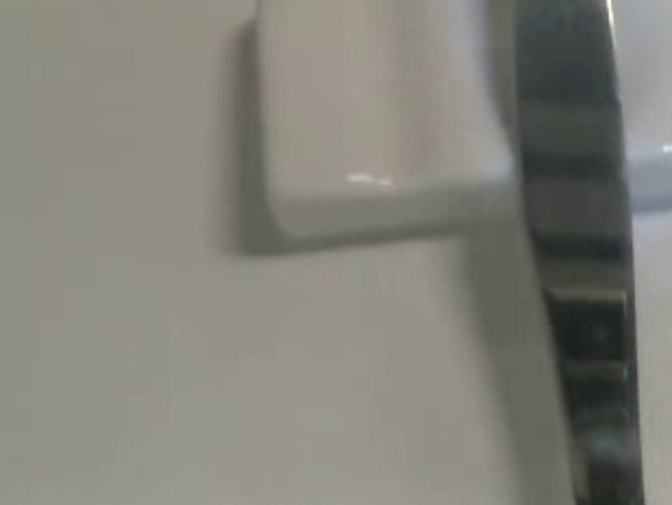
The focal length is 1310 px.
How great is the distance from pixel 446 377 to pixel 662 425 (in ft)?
0.122

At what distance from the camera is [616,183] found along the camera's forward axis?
21.3 centimetres

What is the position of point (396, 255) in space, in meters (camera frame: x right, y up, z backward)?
(0.011, -0.001, -0.231)

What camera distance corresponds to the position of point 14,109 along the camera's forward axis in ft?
0.797

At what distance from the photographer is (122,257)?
0.771 ft

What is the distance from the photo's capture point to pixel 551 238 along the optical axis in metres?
0.216

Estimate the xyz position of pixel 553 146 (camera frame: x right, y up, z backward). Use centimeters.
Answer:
(3.5, 1.7, -21.2)

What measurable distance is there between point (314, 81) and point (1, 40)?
6.4cm

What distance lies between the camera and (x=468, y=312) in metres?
0.227

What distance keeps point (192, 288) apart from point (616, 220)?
0.074m

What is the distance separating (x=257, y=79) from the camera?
0.737 feet

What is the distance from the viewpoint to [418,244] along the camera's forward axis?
23.1 cm

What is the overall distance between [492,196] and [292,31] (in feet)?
0.143

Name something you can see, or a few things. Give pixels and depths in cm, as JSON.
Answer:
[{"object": "knife", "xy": [588, 382], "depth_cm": 21.6}]

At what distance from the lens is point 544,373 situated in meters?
0.224

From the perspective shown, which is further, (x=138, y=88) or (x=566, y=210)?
(x=138, y=88)

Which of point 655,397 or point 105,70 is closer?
point 655,397
